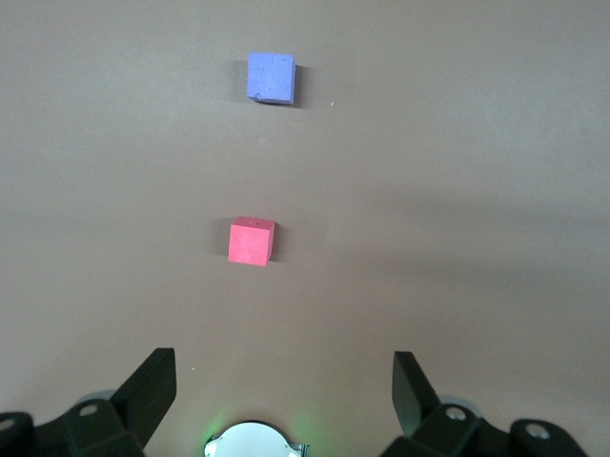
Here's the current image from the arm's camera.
farther from camera (the spot at x=225, y=275 vs the spot at x=137, y=411):
The spot at x=225, y=275
distant one of the spot at x=146, y=116, the purple-blue cube near x=272, y=77:
The spot at x=146, y=116
the red-pink cube near x=252, y=241 range from camera:
564 millimeters
distance from the purple-blue cube near x=272, y=77 to the red-pink cube near x=252, y=241:
236 millimeters
d(the spot at x=50, y=431, the spot at x=137, y=411):
23 millimeters
the spot at x=52, y=192 range from camera:
617 millimeters
range to the spot at x=542, y=46:
534 millimeters
the spot at x=50, y=431 depth value:
102 millimeters
